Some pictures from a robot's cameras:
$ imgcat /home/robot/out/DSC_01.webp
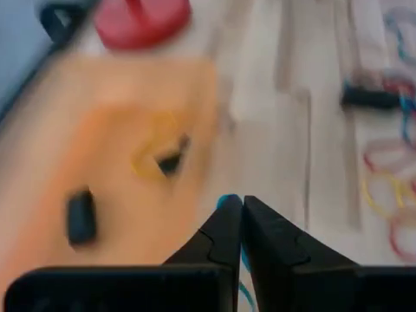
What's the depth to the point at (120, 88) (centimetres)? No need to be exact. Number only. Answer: 34
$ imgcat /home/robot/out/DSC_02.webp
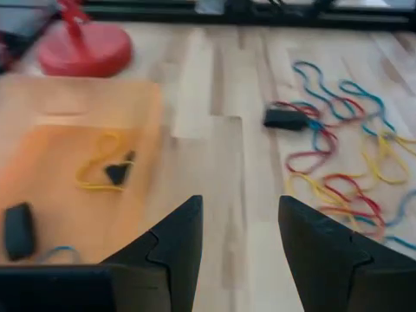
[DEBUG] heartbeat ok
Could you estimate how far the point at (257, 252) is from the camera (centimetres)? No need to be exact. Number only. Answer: 25
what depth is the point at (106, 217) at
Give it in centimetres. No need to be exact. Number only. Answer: 27
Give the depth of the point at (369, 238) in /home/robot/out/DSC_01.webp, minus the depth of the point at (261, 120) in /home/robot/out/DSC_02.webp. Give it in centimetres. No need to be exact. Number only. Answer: -15
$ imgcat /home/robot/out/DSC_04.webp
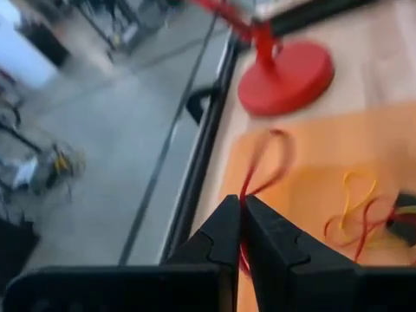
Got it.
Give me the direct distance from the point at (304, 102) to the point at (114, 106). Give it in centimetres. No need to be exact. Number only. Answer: 309
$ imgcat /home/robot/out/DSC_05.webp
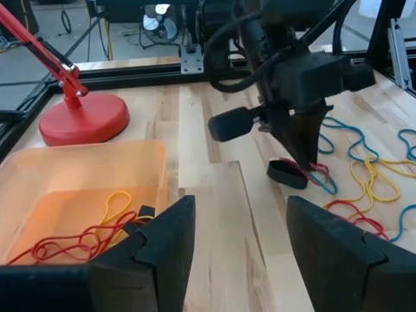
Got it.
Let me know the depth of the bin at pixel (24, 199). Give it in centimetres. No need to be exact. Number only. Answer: 35
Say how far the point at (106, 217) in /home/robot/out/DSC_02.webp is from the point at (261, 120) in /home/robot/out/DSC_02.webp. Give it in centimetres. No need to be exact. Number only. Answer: 22
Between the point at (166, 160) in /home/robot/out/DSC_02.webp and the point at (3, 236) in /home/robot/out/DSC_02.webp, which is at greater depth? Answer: point at (166, 160) in /home/robot/out/DSC_02.webp
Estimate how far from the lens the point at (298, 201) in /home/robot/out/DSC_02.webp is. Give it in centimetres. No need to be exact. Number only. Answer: 10
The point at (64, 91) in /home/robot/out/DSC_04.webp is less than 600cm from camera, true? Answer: yes
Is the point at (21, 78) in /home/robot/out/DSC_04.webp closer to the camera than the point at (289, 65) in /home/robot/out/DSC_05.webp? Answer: no
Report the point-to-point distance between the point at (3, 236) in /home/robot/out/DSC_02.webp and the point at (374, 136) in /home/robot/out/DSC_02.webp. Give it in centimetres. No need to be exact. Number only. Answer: 41
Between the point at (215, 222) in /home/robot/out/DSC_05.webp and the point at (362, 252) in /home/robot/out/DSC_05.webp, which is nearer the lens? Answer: point at (362, 252) in /home/robot/out/DSC_05.webp
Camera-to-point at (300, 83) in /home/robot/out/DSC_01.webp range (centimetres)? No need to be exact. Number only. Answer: 32
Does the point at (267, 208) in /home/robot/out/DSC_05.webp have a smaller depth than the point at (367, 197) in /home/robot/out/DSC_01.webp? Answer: no
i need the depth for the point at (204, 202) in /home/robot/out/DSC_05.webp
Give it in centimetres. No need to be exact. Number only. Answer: 35
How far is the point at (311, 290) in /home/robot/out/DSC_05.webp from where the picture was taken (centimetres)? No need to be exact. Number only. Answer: 8
